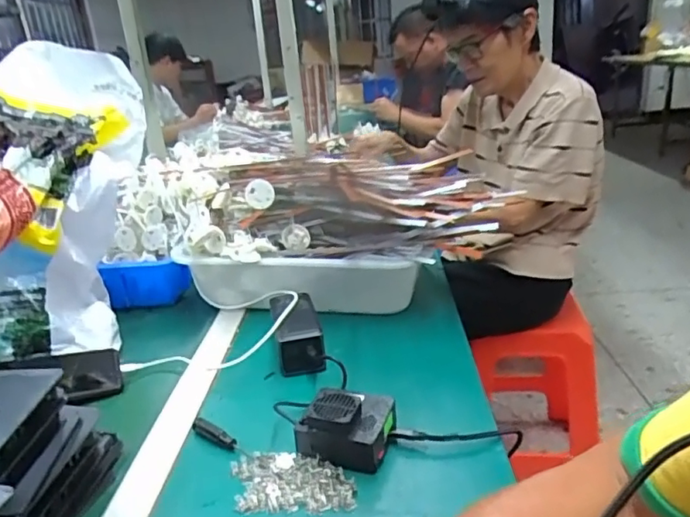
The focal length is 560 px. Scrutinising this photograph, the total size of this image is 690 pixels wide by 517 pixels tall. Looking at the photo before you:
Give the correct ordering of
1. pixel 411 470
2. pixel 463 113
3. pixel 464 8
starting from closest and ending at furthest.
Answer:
pixel 411 470 → pixel 464 8 → pixel 463 113

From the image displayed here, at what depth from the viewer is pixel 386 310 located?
767 millimetres

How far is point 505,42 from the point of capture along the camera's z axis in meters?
1.122

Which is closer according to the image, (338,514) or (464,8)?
(338,514)

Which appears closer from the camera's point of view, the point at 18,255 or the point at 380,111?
the point at 18,255

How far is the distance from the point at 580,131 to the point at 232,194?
69.0cm

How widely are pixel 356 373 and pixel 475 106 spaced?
2.787 feet

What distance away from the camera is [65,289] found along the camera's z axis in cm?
71.9

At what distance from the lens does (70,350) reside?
69.0 centimetres

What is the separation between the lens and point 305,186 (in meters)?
0.762

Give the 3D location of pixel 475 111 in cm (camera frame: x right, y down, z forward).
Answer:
(30.6, -34.5, 130.8)

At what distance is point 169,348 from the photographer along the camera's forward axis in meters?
0.754

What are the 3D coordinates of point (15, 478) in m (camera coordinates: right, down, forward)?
(-0.236, 0.158, 0.402)

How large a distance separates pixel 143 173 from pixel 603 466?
877 millimetres

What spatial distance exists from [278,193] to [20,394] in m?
0.414

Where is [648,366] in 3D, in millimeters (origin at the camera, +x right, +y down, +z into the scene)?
(1016, 362, 1872)

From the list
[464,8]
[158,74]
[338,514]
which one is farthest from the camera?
[158,74]

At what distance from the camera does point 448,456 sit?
50.3 cm

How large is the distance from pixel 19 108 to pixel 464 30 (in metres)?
0.766

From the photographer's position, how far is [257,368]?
633mm

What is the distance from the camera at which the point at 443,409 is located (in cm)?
64.4

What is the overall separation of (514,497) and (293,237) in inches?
19.33
